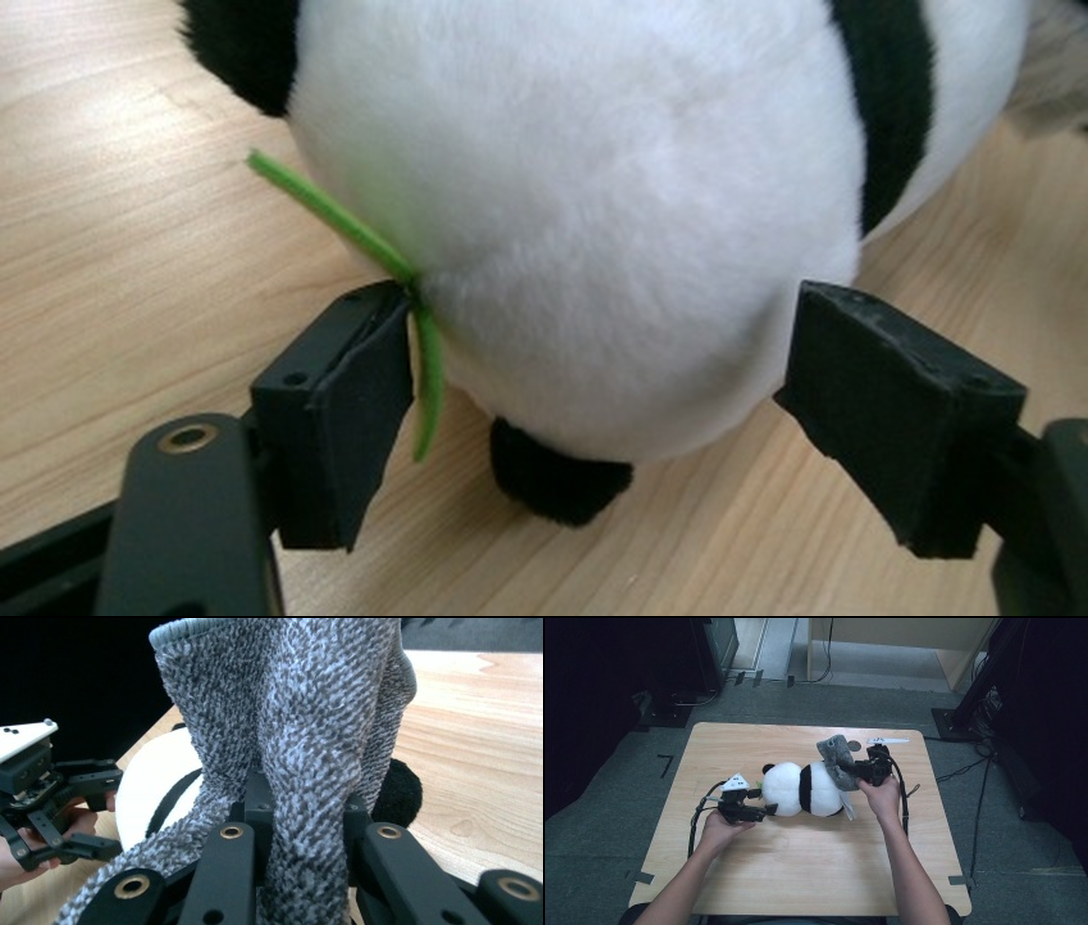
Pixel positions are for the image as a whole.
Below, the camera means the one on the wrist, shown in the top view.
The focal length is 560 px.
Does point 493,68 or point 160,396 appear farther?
point 160,396

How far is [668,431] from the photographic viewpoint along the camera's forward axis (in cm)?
11.4

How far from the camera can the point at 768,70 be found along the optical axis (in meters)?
0.09

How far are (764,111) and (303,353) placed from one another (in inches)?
3.29

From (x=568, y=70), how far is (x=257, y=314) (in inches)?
4.77

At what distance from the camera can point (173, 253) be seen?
0.549 ft

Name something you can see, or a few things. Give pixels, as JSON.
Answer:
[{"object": "thin green strand", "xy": [353, 230]}]

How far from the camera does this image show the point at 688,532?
152 mm

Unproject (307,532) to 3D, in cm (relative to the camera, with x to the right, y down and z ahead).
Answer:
(-3.0, 2.9, 7.2)

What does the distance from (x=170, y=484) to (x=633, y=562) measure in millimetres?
116

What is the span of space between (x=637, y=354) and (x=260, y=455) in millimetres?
63

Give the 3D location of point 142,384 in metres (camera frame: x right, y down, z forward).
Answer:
(-0.103, 0.020, 0.142)

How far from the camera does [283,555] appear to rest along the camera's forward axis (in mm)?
126

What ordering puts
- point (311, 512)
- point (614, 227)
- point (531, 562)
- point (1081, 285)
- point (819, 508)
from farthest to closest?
point (1081, 285), point (819, 508), point (531, 562), point (614, 227), point (311, 512)

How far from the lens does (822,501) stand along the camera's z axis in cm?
16.8

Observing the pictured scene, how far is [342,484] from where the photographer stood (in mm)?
72

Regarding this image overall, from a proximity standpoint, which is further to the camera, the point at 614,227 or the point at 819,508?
the point at 819,508

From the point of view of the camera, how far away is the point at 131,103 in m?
0.20
